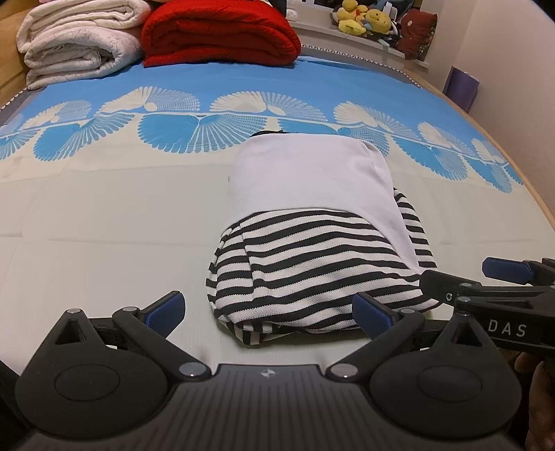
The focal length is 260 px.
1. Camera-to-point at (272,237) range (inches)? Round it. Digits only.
9
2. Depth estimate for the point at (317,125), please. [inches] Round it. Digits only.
20
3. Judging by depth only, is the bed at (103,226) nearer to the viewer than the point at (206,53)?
yes
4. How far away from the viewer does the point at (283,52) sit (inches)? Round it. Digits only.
30
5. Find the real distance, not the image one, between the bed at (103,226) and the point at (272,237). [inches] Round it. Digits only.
8
